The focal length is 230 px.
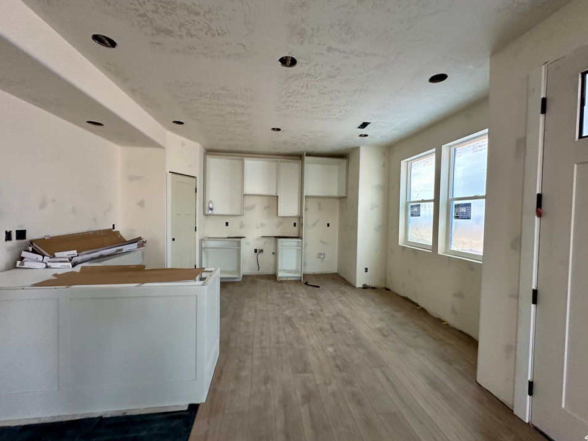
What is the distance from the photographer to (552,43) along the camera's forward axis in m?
1.39

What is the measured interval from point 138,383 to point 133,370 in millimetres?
99

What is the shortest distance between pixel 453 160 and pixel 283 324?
3.02 meters

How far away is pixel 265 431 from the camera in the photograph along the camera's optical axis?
1466mm

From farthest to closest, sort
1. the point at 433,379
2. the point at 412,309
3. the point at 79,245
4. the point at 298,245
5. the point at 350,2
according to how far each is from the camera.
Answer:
the point at 298,245
the point at 412,309
the point at 79,245
the point at 433,379
the point at 350,2

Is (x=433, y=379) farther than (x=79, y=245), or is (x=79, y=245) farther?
(x=79, y=245)

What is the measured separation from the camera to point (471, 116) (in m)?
2.60

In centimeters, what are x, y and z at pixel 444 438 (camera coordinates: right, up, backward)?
(94, -135, -142)

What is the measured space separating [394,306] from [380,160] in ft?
8.35

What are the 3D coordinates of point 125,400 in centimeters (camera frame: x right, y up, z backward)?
(-116, -124, -162)

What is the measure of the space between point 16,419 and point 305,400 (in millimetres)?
1893

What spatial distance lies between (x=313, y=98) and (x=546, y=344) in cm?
271

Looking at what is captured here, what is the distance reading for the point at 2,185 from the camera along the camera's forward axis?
1.96 meters

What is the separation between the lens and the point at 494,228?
5.69 ft

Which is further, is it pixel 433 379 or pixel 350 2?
pixel 433 379

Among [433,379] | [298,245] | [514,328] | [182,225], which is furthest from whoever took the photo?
[298,245]

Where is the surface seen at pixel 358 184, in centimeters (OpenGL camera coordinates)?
(120, 66, -426)

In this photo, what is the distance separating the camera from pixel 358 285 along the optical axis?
14.2 feet

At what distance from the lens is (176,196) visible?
3.80m

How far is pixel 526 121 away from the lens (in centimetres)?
154

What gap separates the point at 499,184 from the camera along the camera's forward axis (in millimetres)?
1709

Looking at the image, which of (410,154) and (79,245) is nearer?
(79,245)

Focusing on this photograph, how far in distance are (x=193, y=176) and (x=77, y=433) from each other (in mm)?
3444
